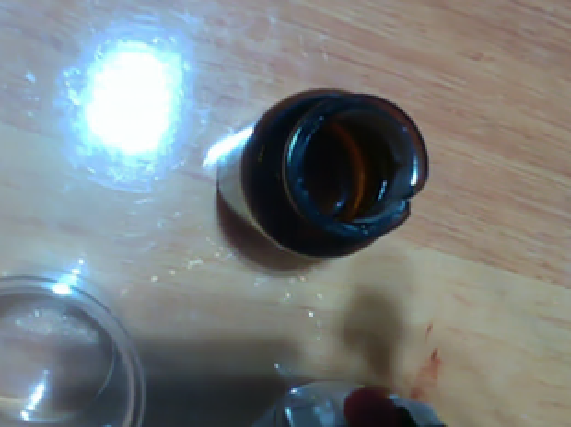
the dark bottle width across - 2.3 in
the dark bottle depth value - 9.8 in
